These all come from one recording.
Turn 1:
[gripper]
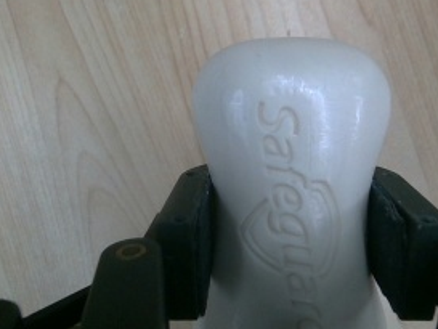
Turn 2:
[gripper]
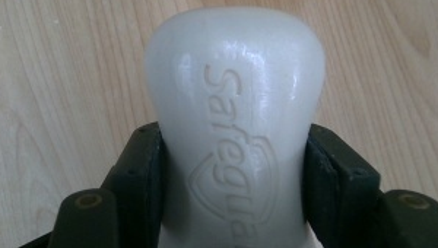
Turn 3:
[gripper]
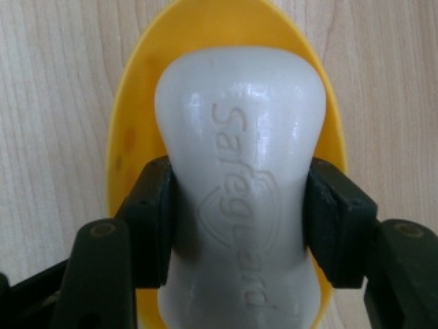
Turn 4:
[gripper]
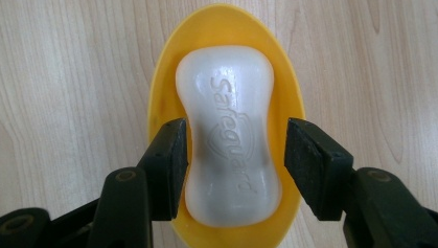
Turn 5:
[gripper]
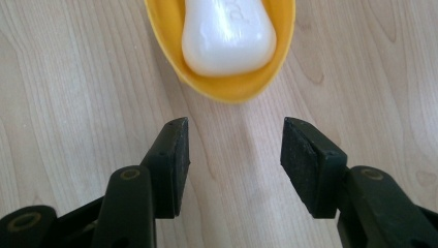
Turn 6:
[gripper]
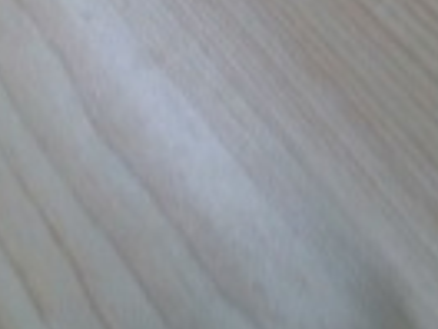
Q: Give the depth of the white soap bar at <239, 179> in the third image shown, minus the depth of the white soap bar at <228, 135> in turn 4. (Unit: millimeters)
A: -22
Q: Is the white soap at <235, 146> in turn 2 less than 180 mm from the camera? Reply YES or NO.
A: YES
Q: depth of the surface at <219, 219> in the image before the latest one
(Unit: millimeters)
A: 163
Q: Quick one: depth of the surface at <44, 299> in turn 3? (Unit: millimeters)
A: 62
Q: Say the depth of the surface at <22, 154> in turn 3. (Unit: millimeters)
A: 144
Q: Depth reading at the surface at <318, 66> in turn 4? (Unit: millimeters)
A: 167
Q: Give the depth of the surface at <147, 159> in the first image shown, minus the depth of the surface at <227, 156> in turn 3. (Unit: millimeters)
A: 77
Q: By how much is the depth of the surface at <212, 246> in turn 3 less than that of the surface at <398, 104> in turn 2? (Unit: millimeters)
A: 105
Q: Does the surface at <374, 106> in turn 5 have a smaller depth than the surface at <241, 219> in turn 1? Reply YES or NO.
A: NO
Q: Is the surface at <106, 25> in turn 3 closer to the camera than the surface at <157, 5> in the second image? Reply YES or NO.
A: YES
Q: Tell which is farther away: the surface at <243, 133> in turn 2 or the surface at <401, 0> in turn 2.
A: surface at <401, 0> in turn 2
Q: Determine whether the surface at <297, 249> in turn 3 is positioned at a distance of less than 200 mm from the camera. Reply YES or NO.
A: YES
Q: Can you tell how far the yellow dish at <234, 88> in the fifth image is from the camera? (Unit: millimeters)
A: 119
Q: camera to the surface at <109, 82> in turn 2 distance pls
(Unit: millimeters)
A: 168
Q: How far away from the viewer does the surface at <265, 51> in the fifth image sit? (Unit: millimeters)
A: 115
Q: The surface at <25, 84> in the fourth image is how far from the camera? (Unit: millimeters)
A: 160
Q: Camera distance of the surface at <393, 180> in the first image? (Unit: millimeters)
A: 85
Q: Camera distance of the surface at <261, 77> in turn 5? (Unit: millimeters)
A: 118
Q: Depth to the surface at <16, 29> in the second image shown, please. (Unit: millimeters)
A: 165
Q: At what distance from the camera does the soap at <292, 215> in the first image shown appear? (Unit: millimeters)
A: 72
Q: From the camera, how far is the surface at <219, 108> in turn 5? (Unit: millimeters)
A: 165
